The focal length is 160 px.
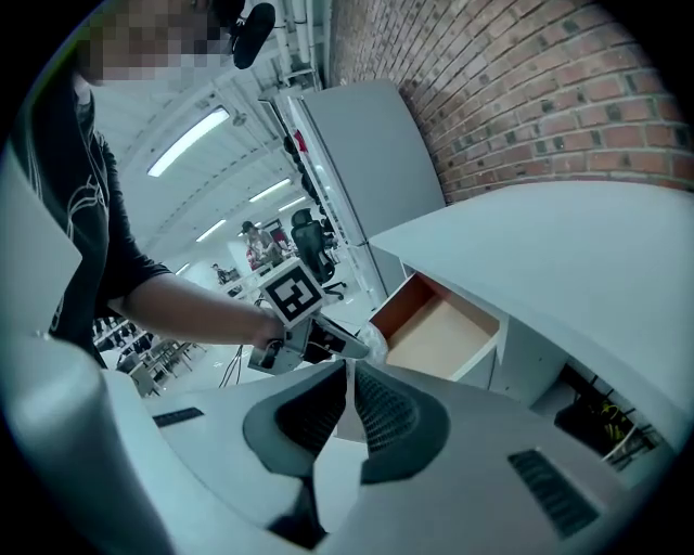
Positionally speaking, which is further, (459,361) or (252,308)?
(459,361)

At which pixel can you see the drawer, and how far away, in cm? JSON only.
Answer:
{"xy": [438, 330], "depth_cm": 37.4}

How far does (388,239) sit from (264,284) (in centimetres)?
29.2

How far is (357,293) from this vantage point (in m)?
2.249

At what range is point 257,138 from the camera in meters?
2.299

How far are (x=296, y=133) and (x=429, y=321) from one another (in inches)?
48.23

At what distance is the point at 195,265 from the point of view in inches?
144.47

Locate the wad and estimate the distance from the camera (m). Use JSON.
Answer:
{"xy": [376, 339], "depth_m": 0.247}

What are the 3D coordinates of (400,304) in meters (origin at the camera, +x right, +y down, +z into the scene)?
(0.157, 0.079, 0.466)

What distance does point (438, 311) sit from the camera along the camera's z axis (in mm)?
414

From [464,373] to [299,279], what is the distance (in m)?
0.258

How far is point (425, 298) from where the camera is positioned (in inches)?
18.45

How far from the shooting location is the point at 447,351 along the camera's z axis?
0.316m

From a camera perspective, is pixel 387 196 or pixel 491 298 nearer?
pixel 491 298

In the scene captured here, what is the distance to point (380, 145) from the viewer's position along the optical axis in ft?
2.277

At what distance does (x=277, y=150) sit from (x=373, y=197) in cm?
339.3

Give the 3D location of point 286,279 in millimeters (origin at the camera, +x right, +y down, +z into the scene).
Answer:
(-74, 2, 190)

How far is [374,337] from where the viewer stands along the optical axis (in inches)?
9.93

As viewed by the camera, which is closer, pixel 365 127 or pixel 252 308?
pixel 252 308
